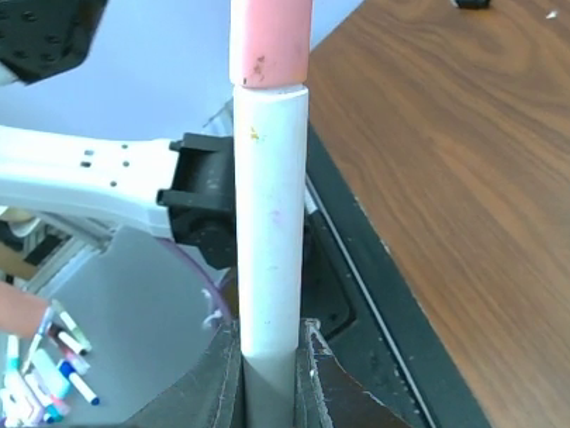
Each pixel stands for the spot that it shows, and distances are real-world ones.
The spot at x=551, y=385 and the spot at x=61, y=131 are 60.1 centimeters apart.
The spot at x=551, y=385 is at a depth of 32.6 centimeters.
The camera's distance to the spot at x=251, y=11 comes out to 8.1 centimeters.
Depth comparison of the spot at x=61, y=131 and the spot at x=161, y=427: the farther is the spot at x=61, y=131.
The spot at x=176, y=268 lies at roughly 63.5 centimeters from the camera.
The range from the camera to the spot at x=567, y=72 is 43.0 centimeters.
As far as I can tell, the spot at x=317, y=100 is 62.4 centimeters from the camera.
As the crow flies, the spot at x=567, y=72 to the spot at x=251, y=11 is 41.9 centimeters.
